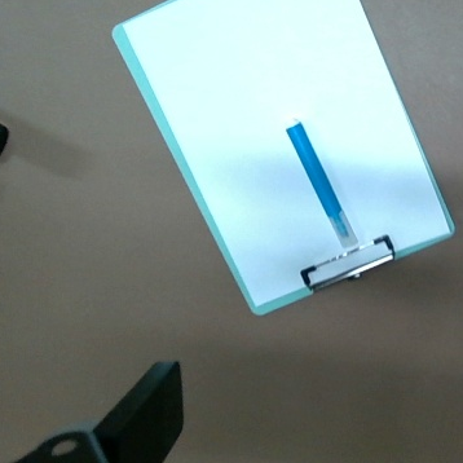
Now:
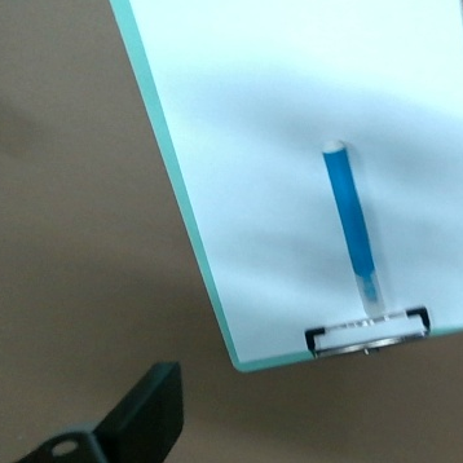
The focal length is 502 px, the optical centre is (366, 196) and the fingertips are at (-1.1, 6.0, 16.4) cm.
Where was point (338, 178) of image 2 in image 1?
[300, 146]
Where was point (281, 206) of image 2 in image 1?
[264, 175]
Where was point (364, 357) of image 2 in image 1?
[350, 283]
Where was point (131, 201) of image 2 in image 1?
[157, 196]
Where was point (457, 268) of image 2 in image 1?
[404, 199]
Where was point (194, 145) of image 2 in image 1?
[195, 146]
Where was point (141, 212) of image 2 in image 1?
[167, 203]
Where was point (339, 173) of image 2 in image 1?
[300, 142]
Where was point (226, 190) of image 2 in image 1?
[223, 173]
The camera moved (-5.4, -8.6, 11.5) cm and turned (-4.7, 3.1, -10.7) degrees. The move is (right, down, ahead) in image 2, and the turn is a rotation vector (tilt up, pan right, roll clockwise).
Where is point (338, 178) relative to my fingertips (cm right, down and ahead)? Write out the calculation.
In image 1: (300, 146)
Lens distortion: small
Corrected for the turn = (300, 146) rotated by (4.7, -3.1, 10.7) degrees = (286, 89)
Disparity in y = 89 - 178 = -89 px
Pixels from centre = 89 - 196 = -107 px
Depth = (focal length · move down - pixels from centre · move ahead) / disparity = (502 · (-8.6) - (-107) · 11.5) / (-89) = (-4317.2 - (-1230.5)) / (-89) = -3086.7 / (-89) = 34.7 cm
Right of the camera = (x - centre x) · depth / focal length = (338 - 366) · 34.7 / 502 = -1.9 cm
Down from the camera = (y - centre y) · depth / focal length = (178 - 196) · 34.7 / 502 = -1.2 cm
From the fingertips = (right, down, depth) - fingertips = (-1.9, -1.2, 34.7) - (-1.1, 6.0, 16.4) = (-0.8, -7.2, 18.3) cm
Between the fingers? no
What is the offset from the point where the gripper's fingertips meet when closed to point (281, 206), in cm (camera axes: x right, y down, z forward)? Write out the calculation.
In image 1: (264, 175)
Lens distortion: small
Corrected for the turn = (264, 175) rotated by (4.7, -3.1, 10.7) degrees = (244, 112)
Disparity in y = 112 - 206 = -94 px
Pixels from centre = 112 - 196 = -84 px
Depth = (focal length · move down - pixels from centre · move ahead) / disparity = (502 · (-8.6) - (-84) · 11.5) / (-94) = (-4317.2 - (-966)) / (-94) = -3351.2 / (-94) = 35.7 cm
Right of the camera = (x - centre x) · depth / focal length = (281 - 366) · 35.7 / 502 = -6.0 cm
Down from the camera = (y - centre y) · depth / focal length = (206 - 196) · 35.7 / 502 = 0.7 cm
From the fingertips = (right, down, depth) - fingertips = (-6.0, 0.7, 35.7) - (-1.1, 6.0, 16.4) = (-4.9, -5.3, 19.3) cm
Between the fingers? no
